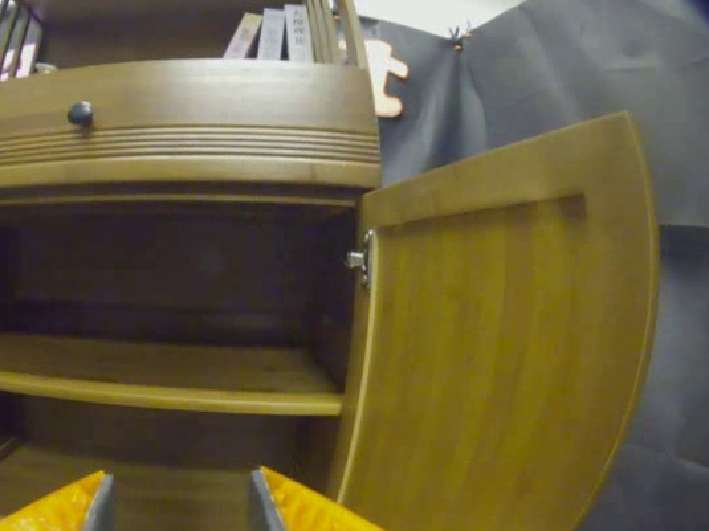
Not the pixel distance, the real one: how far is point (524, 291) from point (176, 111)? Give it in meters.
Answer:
0.34 m
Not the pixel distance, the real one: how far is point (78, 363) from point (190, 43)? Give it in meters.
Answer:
0.71 m
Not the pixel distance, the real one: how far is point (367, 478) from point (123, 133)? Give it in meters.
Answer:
0.42 m
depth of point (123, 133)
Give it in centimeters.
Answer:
34 cm
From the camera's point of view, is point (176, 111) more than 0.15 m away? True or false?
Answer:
true
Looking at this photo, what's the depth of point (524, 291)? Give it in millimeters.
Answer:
213 mm
